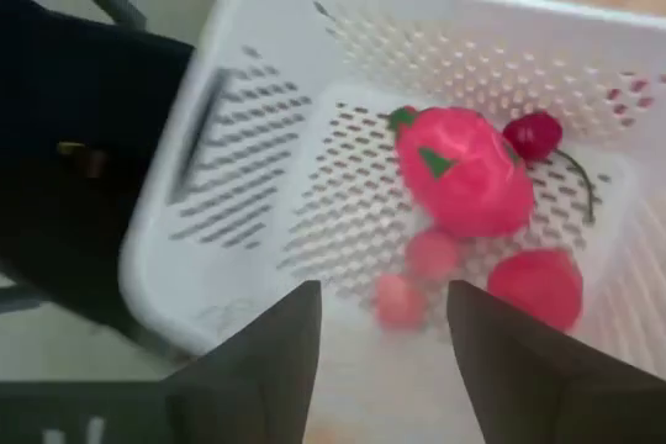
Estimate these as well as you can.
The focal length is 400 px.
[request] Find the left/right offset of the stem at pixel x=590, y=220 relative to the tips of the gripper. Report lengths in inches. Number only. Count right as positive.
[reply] +4.1
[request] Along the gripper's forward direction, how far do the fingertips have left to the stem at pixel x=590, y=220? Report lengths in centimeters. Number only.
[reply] 8.2
